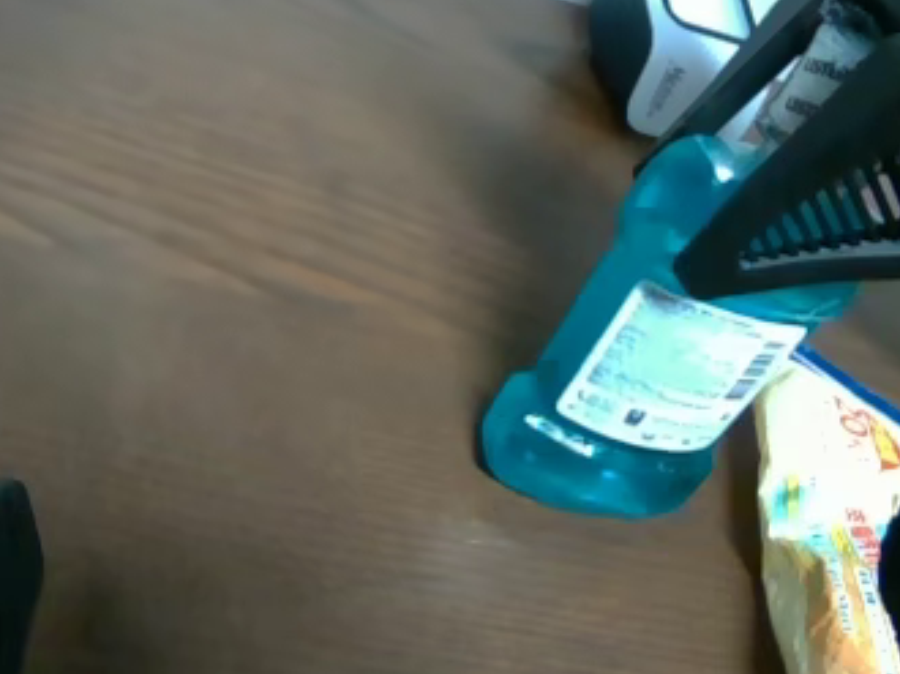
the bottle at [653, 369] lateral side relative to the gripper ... right
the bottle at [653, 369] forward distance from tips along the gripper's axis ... 5.6 in
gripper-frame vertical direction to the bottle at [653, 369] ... down
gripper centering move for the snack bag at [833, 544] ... right 5.0 in and down 6.1 in
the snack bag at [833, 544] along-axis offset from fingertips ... 5.8 in
